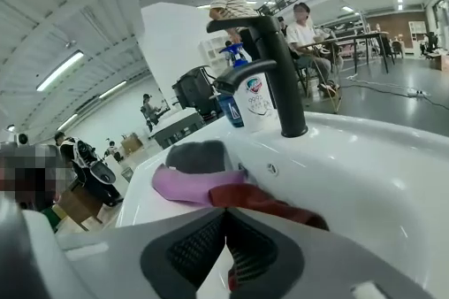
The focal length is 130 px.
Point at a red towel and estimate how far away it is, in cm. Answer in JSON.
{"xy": [231, 195], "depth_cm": 23.3}
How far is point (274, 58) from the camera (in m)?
0.150
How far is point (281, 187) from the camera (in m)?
0.201
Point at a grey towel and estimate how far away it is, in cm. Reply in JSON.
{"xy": [194, 157], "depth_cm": 32.2}
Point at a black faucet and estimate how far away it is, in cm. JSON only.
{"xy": [276, 63], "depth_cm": 15.2}
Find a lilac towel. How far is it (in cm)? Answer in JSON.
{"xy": [176, 186], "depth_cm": 26.4}
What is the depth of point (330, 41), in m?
0.793
